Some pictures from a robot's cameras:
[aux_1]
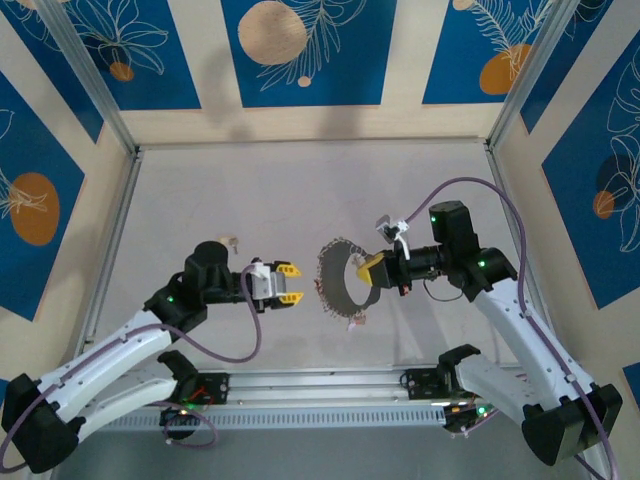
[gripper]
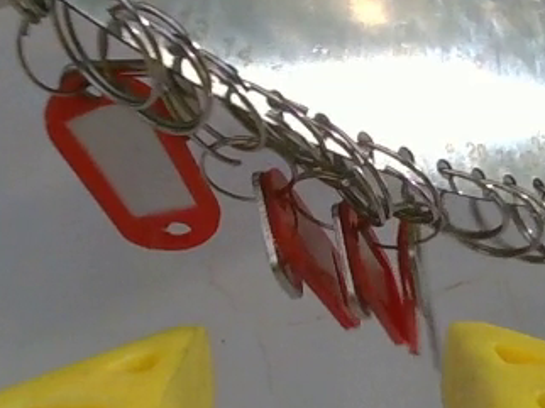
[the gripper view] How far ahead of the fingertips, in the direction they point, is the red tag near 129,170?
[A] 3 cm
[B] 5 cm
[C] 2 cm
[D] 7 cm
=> [A] 3 cm
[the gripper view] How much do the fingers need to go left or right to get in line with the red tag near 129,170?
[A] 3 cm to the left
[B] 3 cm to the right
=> [A] 3 cm to the left
